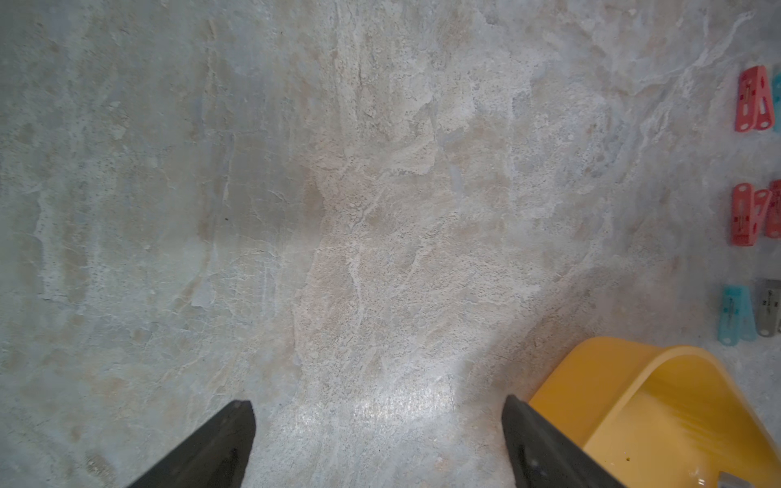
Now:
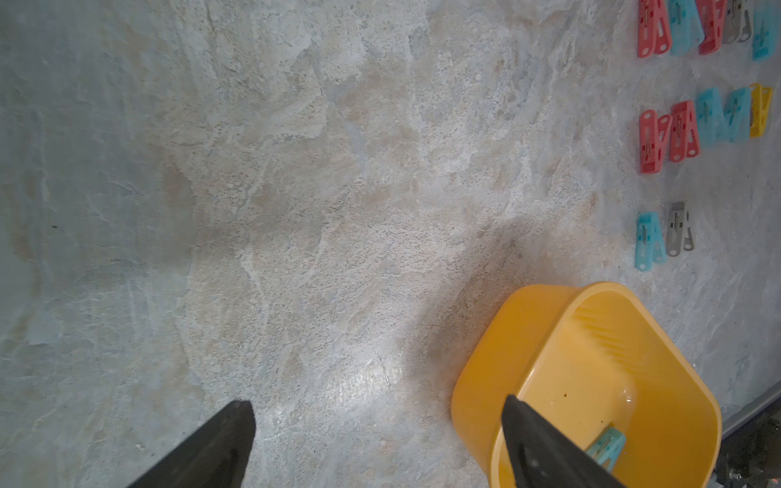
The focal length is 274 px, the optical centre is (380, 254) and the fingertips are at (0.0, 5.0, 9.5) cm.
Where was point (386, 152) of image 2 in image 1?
[480, 193]
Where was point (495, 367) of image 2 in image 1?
[563, 409]
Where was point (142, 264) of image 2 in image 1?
[278, 257]
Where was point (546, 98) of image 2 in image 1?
[635, 161]
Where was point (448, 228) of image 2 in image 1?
[526, 268]
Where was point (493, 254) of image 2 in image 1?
[566, 299]
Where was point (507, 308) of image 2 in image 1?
[576, 355]
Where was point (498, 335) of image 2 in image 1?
[566, 379]
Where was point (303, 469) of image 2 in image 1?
[367, 464]
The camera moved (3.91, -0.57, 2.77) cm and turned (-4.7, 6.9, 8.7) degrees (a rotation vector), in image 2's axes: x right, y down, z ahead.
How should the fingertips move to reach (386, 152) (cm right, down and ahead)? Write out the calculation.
Same point in image 1: (480, 193)
Lens distortion: small
Without the rotation = (480, 193) rotated by (4.7, -6.9, -8.7) degrees = (434, 160)
Parallax in x = 434 - 386 = 48 px
Pixels from centre = 434 - 380 = 54 px
Depth = (focal length × move right - pixels from centre × move ahead) / parallax = (274 × 3.91 - 54 × 2.77) / 48 = (1071.34 - 149.58) / 48 = 921.76 / 48 = 19.2 cm
Right of the camera ≈ 0.4 cm
Down from the camera ≈ -6.7 cm
From the fingertips = (right, down, depth) - fingertips = (0.4, -6.7, 19.2) - (0.0, 5.0, 9.5) = (0.4, -11.7, 9.7) cm
Between the fingers? no
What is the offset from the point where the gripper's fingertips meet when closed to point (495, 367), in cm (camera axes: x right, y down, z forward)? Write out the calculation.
Same point in image 1: (563, 409)
Lens distortion: small
Without the rotation = (563, 409) rotated by (4.7, -6.9, -8.7) degrees = (530, 348)
Parallax in x = 530 - 495 = 35 px
Pixels from centre = 530 - 380 = 150 px
Depth = (focal length × move right - pixels from centre × move ahead) / parallax = (274 × 3.91 - 150 × 2.77) / 35 = (1071.34 - 415.5) / 35 = 655.84 / 35 = 18.7 cm
Right of the camera ≈ 7.9 cm
Down from the camera ≈ 7.2 cm
From the fingertips = (right, down, depth) - fingertips = (7.9, 7.2, 18.7) - (0.0, 5.0, 9.5) = (7.9, 2.2, 9.2) cm
Between the fingers? no
